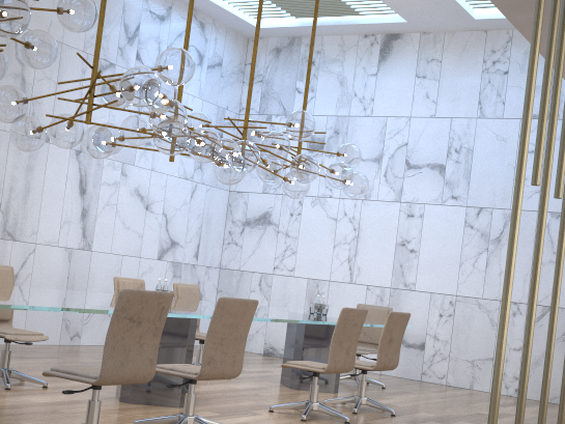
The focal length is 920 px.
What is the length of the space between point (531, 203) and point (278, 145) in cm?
479

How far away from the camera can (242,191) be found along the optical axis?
48.3 ft

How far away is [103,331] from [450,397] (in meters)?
4.74

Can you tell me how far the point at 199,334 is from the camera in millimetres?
10173

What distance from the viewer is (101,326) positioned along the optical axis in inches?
489

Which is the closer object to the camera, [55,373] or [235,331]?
[55,373]

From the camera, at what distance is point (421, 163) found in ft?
43.4

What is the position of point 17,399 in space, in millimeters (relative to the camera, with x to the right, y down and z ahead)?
(-2040, 1443, 7050)

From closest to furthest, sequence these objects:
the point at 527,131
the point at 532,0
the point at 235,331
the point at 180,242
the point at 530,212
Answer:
the point at 527,131
the point at 532,0
the point at 235,331
the point at 530,212
the point at 180,242

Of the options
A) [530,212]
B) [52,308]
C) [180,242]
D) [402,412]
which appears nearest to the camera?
[52,308]

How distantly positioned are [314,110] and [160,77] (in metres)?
7.50

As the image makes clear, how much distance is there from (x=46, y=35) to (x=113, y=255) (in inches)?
245

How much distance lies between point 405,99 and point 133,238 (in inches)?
174

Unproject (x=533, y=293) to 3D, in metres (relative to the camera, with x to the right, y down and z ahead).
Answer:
(0.67, 0.22, 2.45)

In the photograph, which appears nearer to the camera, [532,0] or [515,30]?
[532,0]

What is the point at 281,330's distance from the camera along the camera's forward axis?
552 inches

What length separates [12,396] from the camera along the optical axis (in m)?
7.18

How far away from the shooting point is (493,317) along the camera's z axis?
1237 centimetres

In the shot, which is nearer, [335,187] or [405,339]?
[335,187]

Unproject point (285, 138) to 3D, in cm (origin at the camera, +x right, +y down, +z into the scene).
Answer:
(3, -72, 904)

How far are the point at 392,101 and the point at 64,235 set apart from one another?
16.8 feet

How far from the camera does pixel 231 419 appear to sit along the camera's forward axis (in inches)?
288

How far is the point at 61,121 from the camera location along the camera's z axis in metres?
7.10
